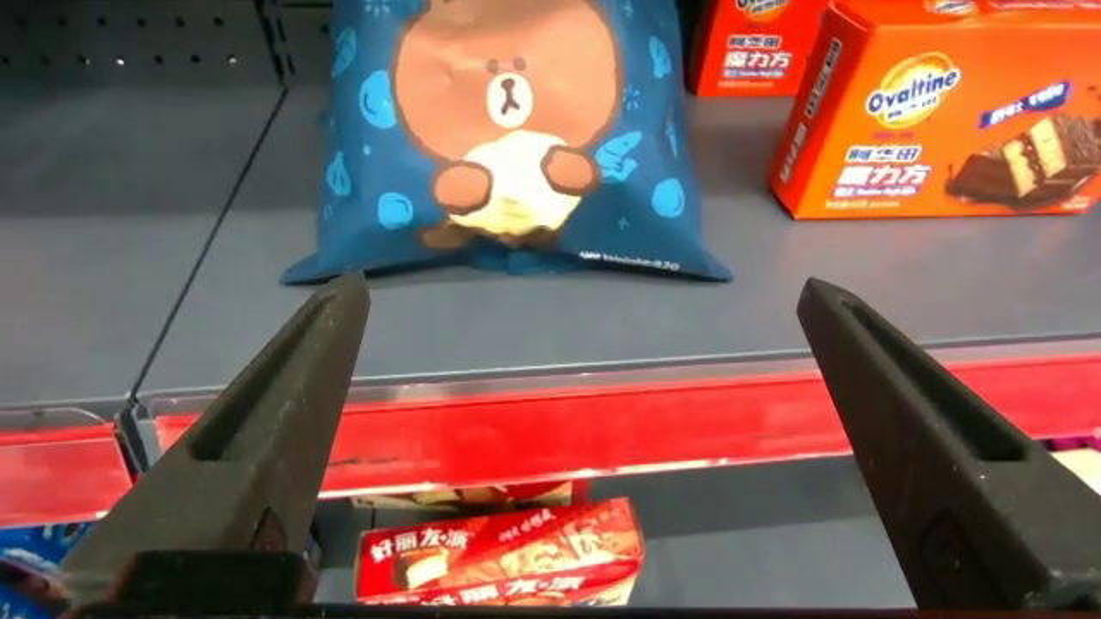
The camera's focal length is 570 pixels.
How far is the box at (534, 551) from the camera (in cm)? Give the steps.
Real size ≈ 25.2 cm
Edges: (358, 551), (642, 551)
Size in pixels = 642 - 358 = 284 px
Distance from the camera = focal length × real size / size in pixels = 570 × 25.2 / 284 = 50.6 cm
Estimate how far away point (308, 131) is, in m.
0.379
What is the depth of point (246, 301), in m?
0.252
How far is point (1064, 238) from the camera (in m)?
0.294
